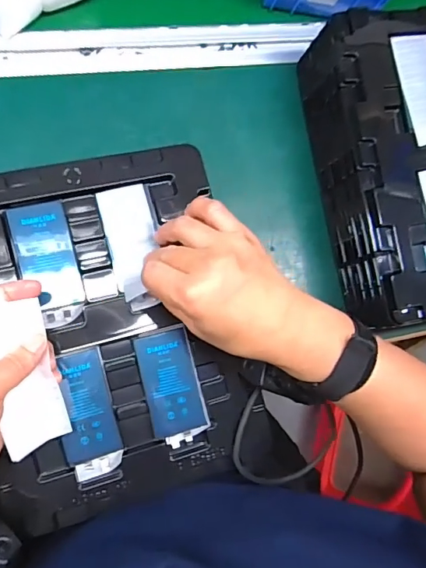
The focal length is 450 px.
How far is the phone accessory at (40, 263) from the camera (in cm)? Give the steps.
Endpoints: (31, 204), (62, 326)
Actual size ≈ 10.0 cm
Size in the image = √((62 - 31)² + (326 - 204)²) = 126 px
Depth = focal length · actual size / size in the image = 450 · 10.0 / 126 = 35.7 cm
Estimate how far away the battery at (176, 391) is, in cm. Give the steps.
Endpoints: (159, 331), (185, 433)
Actual size ≈ 8.8 cm
Size in the image = √((185 - 159)² + (433 - 331)²) = 105 px
Depth = focal length · actual size / size in the image = 450 · 8.8 / 105 = 37.7 cm
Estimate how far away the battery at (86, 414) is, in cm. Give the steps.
Endpoints: (69, 353), (100, 476)
Actual size ≈ 10.2 cm
Size in the image = √((100 - 69)² + (476 - 353)²) = 127 px
Depth = focal length · actual size / size in the image = 450 · 10.2 / 127 = 36.1 cm
